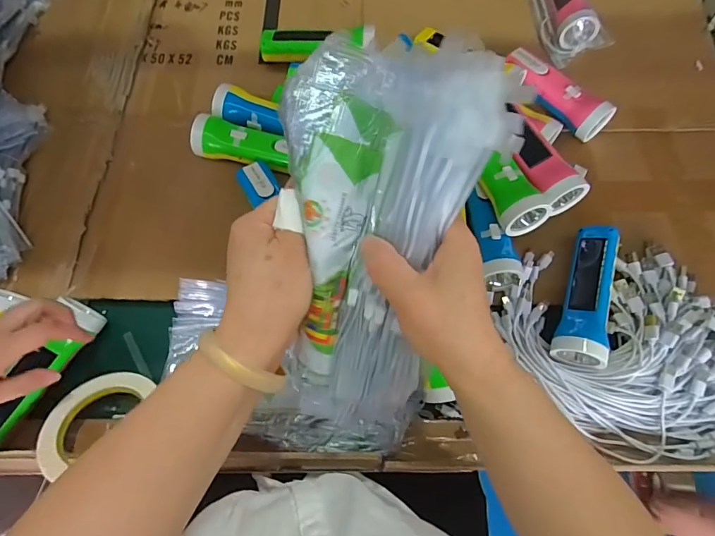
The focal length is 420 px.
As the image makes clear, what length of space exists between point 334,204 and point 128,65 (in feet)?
1.70

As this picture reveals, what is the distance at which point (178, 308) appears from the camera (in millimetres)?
463

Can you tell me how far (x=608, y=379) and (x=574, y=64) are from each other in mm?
440

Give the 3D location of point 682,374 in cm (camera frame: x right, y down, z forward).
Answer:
(33.6, 11.0, 43.0)

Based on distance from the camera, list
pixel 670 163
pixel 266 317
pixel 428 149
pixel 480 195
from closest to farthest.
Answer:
pixel 428 149 < pixel 266 317 < pixel 480 195 < pixel 670 163

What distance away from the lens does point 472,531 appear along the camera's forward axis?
1.866 ft

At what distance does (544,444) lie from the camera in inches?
10.62

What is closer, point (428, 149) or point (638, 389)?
point (428, 149)

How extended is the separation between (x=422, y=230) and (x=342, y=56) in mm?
118

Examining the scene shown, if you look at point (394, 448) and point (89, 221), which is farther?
point (89, 221)

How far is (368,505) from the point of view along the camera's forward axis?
31.1 centimetres

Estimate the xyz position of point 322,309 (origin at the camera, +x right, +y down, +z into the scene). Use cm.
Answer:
(-2.4, 2.9, 29.1)

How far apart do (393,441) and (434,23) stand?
1.981ft

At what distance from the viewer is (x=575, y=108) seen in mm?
541

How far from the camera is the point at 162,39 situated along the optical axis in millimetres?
620

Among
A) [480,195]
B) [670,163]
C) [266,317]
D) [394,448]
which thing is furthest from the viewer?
[670,163]

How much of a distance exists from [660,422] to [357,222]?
1.252 feet

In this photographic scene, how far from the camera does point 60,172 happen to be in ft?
1.74

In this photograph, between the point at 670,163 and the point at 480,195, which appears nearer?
the point at 480,195

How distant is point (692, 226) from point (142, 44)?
791 mm

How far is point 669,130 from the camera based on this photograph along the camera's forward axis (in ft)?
1.87

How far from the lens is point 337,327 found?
299mm

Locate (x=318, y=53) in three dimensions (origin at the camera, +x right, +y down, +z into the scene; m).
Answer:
(-0.024, -0.131, 0.254)
